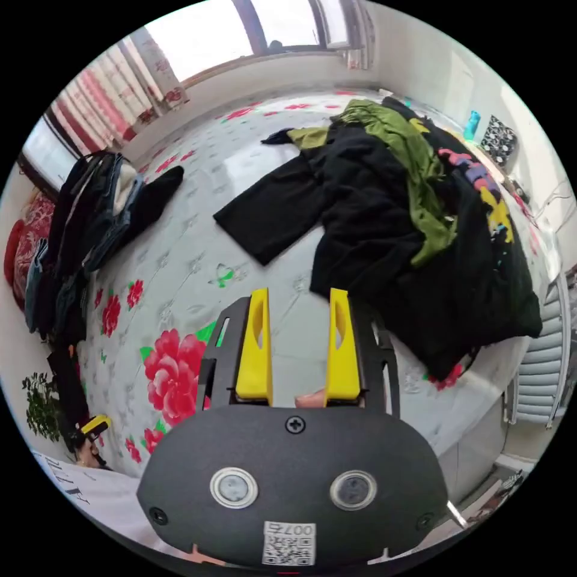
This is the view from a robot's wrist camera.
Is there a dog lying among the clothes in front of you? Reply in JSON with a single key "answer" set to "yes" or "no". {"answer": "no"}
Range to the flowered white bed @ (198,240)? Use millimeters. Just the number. 376
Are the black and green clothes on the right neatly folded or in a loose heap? In a loose heap
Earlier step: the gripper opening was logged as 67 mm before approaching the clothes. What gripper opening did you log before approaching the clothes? The logged gripper opening was 67 mm.
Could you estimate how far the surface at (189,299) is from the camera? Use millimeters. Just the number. 328
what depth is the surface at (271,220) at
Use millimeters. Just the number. 340
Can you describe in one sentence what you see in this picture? A black gripper with yellow jaws is held over a pale surface printed with red flowers, with a heap of dark and green clothes on the right, more dark garments on the left, and a window with patterned curtains behind.
